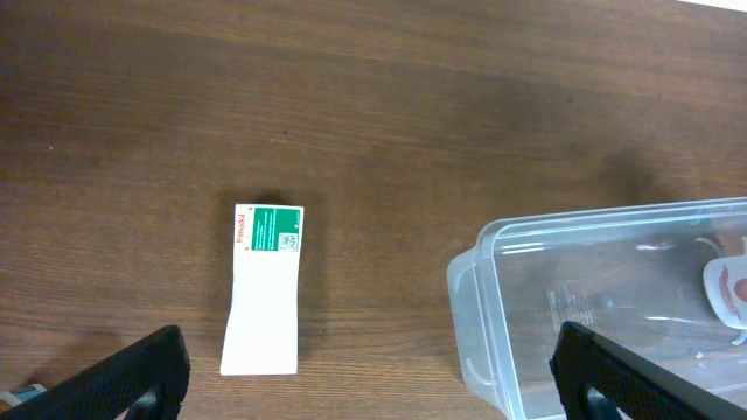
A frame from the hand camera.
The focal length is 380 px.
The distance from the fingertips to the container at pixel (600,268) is 33.1 centimeters.
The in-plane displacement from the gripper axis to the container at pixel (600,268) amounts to 21.0 centimeters to the right and 13.0 centimeters down.
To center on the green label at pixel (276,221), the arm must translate left.
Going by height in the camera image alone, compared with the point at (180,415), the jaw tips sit higher.
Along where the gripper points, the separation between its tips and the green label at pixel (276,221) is 18.1 centimeters.
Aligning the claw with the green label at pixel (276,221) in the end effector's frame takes 7.3 centimeters to the left and 6.0 centimeters down.
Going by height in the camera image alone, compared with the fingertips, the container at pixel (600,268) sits higher.
